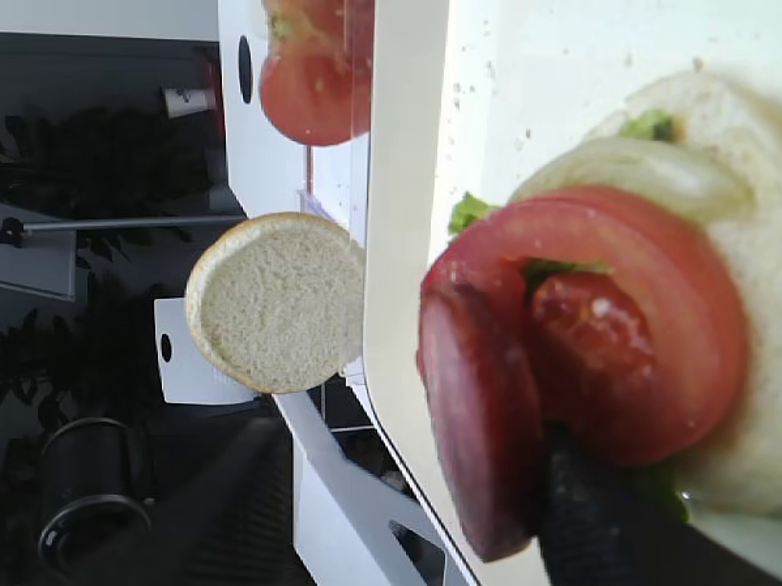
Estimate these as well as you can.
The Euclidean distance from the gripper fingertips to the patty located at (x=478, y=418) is 19 mm.
